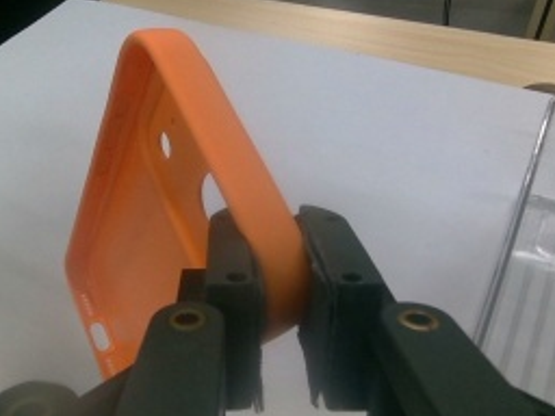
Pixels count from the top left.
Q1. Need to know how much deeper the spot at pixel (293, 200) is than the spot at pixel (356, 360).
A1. 250 mm.

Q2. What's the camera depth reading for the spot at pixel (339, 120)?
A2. 371 mm.

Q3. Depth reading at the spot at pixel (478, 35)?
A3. 462 mm.

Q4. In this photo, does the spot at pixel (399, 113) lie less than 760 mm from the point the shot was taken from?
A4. Yes.

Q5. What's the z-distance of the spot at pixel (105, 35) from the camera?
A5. 506 mm.

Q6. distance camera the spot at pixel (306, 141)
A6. 359 mm.

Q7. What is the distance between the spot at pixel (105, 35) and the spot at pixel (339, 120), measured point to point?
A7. 300 mm.

